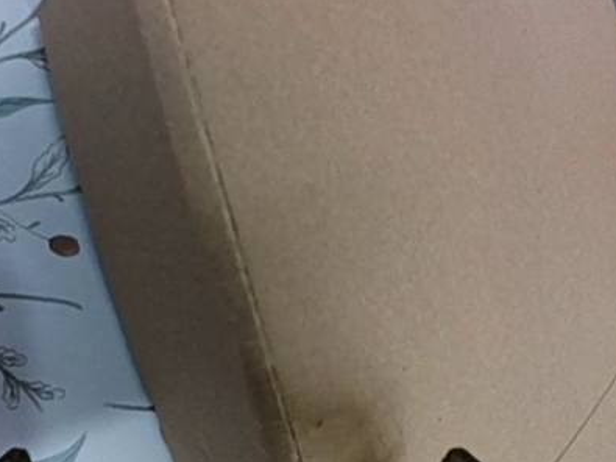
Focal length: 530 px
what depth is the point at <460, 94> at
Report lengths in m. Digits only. 0.126
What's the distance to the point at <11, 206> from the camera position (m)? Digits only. 0.118
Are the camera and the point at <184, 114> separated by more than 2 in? yes
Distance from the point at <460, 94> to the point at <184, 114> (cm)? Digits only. 7.5
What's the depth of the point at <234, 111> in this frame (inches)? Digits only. 3.3
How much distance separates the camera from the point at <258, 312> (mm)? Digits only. 86
